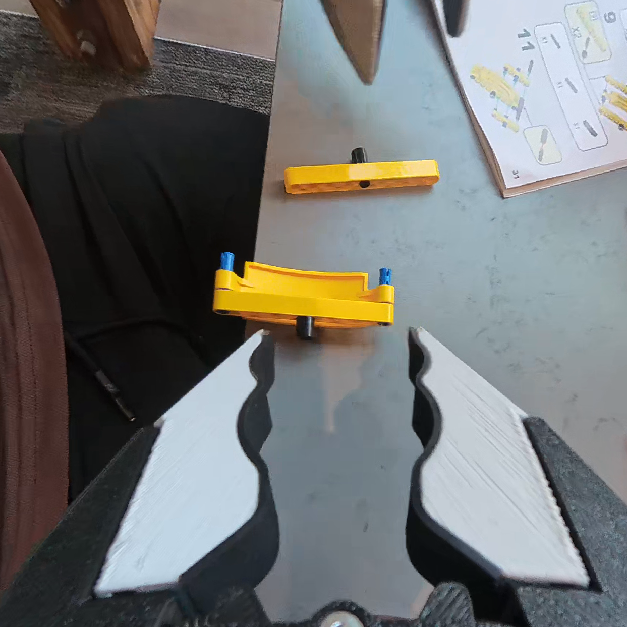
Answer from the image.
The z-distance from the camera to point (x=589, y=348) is 182 mm.
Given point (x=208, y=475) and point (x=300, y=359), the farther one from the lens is point (x=300, y=359).
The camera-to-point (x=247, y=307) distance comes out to 160 mm.
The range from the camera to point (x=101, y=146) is 304 mm.
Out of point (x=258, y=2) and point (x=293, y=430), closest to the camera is point (x=293, y=430).
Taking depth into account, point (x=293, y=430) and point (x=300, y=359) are 30 mm apart.
